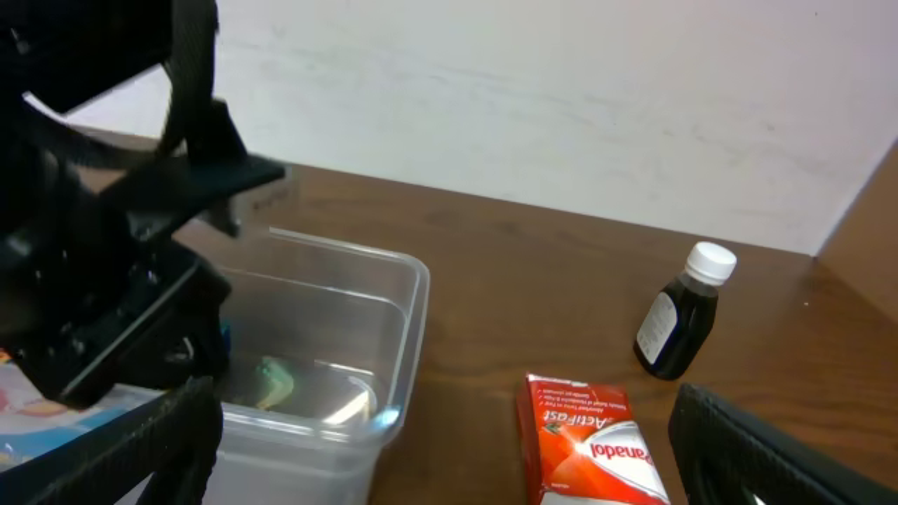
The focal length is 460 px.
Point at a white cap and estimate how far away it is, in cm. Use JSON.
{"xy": [712, 260], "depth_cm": 32.6}
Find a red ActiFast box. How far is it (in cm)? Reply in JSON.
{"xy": [587, 460], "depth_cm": 24.7}
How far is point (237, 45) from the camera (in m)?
0.530
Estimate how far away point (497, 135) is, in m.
0.575
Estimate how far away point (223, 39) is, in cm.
52.7
